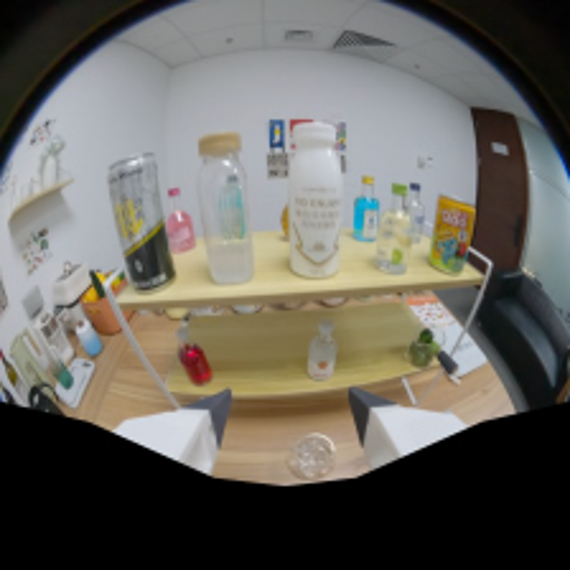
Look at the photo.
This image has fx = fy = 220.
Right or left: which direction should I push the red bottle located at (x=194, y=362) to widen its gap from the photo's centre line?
left
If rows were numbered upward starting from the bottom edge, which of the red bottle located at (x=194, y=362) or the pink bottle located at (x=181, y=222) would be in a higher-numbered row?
the pink bottle
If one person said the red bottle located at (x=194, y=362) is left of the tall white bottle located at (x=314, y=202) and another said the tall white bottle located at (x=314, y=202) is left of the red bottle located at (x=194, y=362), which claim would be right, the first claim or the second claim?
the first claim
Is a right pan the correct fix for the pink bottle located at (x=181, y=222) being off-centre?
no
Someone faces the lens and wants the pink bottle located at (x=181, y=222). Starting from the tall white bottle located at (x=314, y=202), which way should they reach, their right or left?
right
